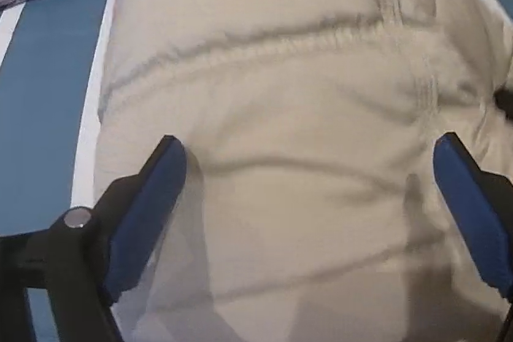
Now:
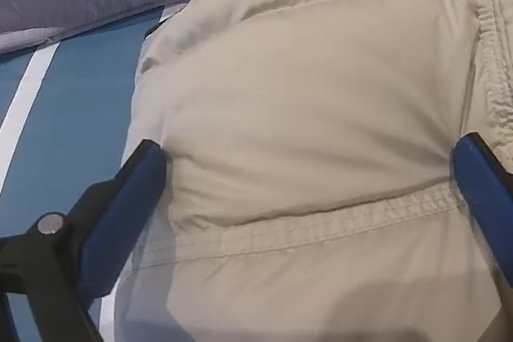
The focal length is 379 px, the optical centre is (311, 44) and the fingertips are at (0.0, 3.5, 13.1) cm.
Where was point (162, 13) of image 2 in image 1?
out of view
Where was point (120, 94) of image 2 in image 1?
[81, 42]
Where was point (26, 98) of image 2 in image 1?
out of view
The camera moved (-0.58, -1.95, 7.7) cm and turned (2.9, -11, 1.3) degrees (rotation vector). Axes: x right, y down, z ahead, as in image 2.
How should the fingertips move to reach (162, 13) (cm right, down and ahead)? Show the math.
Match in image 1: out of view, so can't triangulate
Depth by eye ~ 31.4 cm
Right of the camera ~ -13.1 cm
Down from the camera ~ -2.7 cm
From the fingertips = (right, down, depth) - fingertips = (-13.1, -2.7, 31.4) - (0.0, 3.5, 13.1) = (-13.1, -6.2, 18.3) cm
Would closing now pinch that exact spot? no
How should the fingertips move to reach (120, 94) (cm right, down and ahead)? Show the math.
Match in image 1: (81, 42)
Lens distortion: too large to triangulate
Depth by eye ~ 25.1 cm
Right of the camera ~ -14.0 cm
Down from the camera ~ 3.7 cm
From the fingertips = (right, down, depth) - fingertips = (-14.0, 3.7, 25.1) - (0.0, 3.5, 13.1) = (-14.0, 0.2, 12.0) cm
Would closing now pinch that exact spot? no
